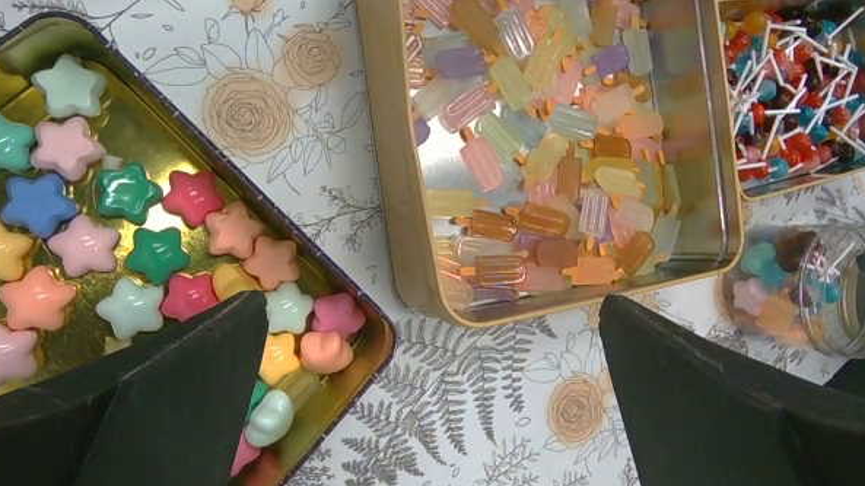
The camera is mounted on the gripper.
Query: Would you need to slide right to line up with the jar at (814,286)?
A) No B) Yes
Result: B
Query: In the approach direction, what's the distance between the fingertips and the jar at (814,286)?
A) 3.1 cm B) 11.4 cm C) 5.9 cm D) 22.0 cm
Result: B
